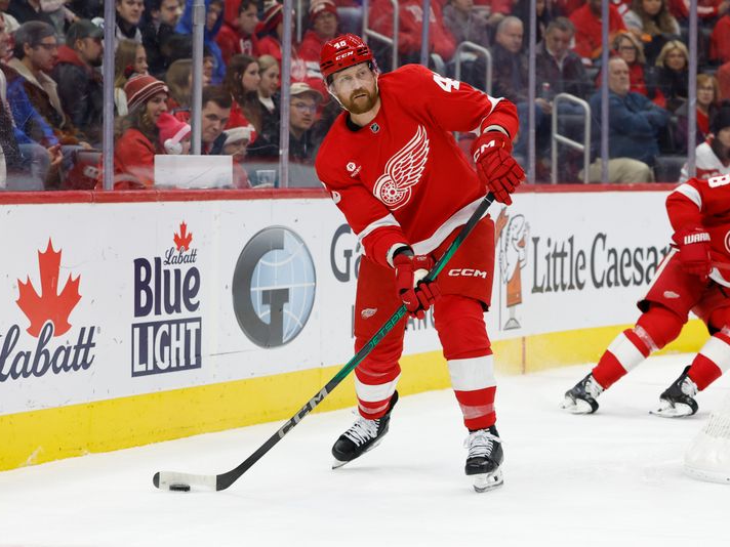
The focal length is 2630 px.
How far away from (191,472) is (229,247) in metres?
1.54

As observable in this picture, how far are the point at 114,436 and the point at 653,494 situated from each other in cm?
187

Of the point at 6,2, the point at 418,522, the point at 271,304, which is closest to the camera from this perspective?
the point at 418,522

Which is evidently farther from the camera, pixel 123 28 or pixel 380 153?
pixel 123 28

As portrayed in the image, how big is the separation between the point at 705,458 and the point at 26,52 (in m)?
2.31

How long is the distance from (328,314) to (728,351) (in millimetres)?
1444

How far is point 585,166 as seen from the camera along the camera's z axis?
12.3 meters

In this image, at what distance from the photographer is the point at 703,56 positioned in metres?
13.4

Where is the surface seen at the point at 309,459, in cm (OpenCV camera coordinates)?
(-16, 54, 769)

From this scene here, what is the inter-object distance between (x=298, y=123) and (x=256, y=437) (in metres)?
1.74

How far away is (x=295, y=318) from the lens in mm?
9227

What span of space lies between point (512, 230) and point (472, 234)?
4.35 meters

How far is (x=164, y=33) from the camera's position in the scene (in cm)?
858

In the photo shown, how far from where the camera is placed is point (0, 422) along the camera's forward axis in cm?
708

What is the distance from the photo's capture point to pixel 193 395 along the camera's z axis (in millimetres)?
8376

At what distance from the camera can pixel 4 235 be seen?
23.3ft

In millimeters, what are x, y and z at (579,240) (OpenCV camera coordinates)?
(978, -152, 11967)

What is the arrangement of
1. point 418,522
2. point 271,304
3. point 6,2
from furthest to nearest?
point 271,304 → point 6,2 → point 418,522

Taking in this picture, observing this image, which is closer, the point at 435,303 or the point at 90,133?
the point at 435,303

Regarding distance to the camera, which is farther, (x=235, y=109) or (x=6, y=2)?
(x=235, y=109)

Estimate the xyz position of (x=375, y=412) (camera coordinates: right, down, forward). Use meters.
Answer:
(0.03, 0.40, 7.50)

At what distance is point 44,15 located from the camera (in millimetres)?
7865

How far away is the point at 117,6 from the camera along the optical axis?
8212mm
